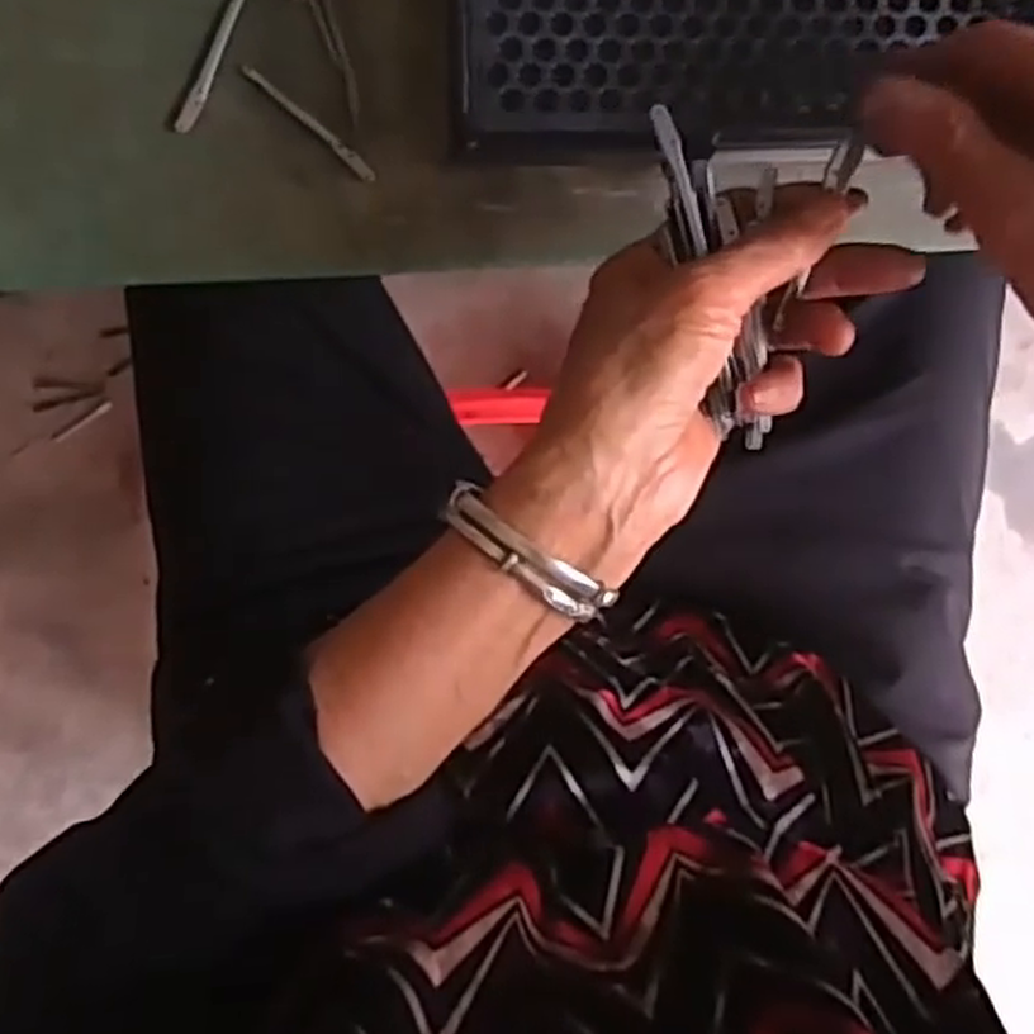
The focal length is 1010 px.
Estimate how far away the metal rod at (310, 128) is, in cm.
41.6
